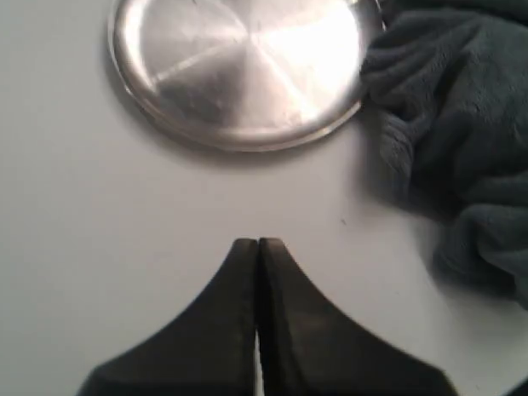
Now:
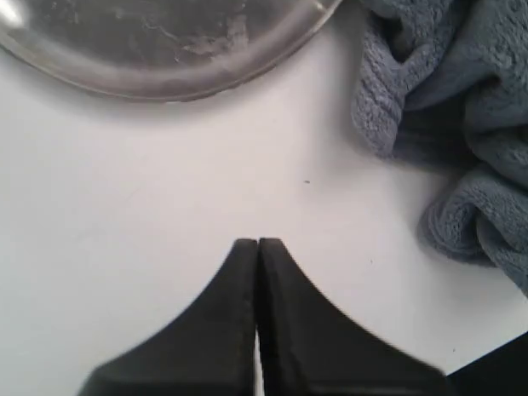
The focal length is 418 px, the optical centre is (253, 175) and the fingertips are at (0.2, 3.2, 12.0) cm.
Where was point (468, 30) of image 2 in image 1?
[448, 102]
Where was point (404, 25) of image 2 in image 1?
[408, 103]
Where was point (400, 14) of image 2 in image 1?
[405, 98]
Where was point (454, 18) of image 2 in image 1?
[438, 99]
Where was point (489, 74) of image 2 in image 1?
[465, 124]
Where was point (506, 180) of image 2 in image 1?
[492, 202]
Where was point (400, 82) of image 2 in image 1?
[411, 130]
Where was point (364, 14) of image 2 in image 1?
[379, 108]
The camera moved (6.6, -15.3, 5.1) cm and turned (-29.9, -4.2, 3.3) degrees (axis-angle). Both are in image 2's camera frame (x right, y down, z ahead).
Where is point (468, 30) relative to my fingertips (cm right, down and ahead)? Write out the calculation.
Same point in image 1: (448, 102)
Lens distortion: small
With the camera's turn undone = (448, 102) rotated by (29.9, 4.2, -3.3) degrees = (540, -203)
Shift in y = -203 - 30 = -233 px
Pixels from centre = -203 - 175 = -378 px
Depth = (focal length · move down - pixels from centre · move ahead) / shift = (418 · (-15.3) - (-378) · 5.1) / (-233) = (-6395.4 - (-1927.8)) / (-233) = -4467.6 / (-233) = 19.2 cm
Right of the camera ≈ 9.7 cm
Down from the camera ≈ -6.6 cm
From the fingertips = (right, down, depth) - fingertips = (9.7, -6.6, 19.2) - (0.2, 3.2, 12.0) = (9.5, -9.8, 7.2) cm
If I closed now, would that point be between the fingertips? no
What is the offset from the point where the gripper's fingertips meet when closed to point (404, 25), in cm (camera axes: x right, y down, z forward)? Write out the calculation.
Same point in image 1: (408, 103)
Lens distortion: small
With the camera's turn undone = (408, 103) rotated by (29.9, 4.2, -3.3) degrees = (483, -195)
Shift in y = -195 - 25 = -220 px
Pixels from centre = -195 - 175 = -370 px
Depth = (focal length · move down - pixels from centre · move ahead) / shift = (418 · (-15.3) - (-370) · 5.1) / (-220) = (-6395.4 - (-1887)) / (-220) = -4508.4 / (-220) = 20.5 cm
Right of the camera ≈ 7.3 cm
Down from the camera ≈ -7.2 cm
From the fingertips = (right, down, depth) - fingertips = (7.3, -7.2, 20.5) - (0.2, 3.2, 12.0) = (7.1, -10.4, 8.5) cm
If I closed now, would that point be between the fingertips? no
